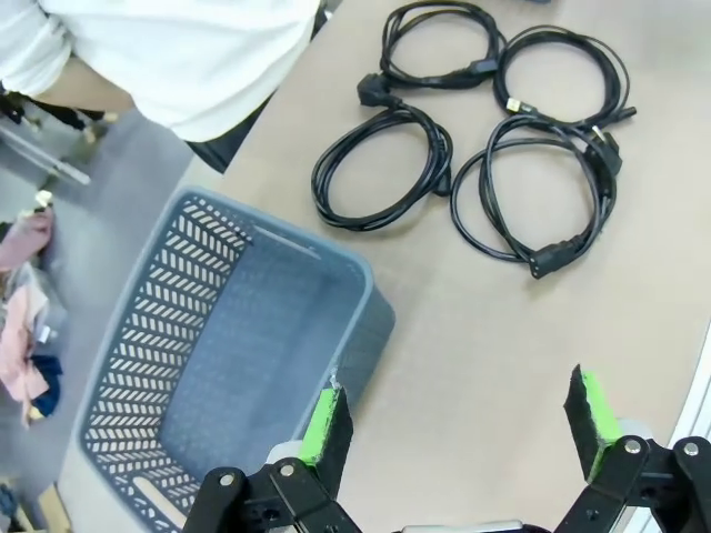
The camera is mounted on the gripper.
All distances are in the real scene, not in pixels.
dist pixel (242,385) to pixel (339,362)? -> Approx. 0.190 metres.
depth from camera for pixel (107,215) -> Approx. 1.901 metres.
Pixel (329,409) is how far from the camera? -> Approx. 0.126 metres.
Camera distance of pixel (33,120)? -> Approx. 2.380 metres.
